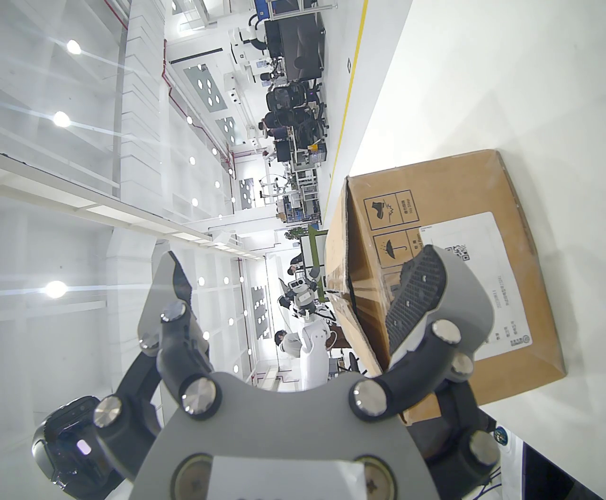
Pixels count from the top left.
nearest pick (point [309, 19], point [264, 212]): Point [309, 19].
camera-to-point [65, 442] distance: 0.45 m.
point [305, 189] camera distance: 6.45 m.
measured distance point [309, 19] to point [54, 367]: 6.60 m.
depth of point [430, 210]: 0.21 m.
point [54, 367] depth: 3.15 m.
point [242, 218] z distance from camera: 6.88 m.
